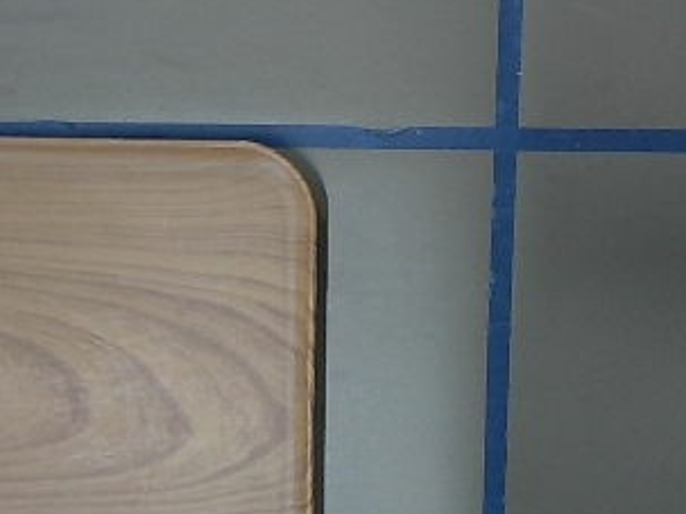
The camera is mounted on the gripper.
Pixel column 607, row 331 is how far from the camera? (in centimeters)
~46.2 cm
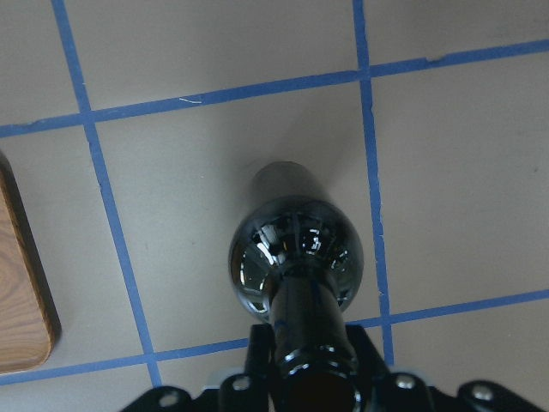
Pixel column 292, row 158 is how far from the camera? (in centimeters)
~36.0 cm
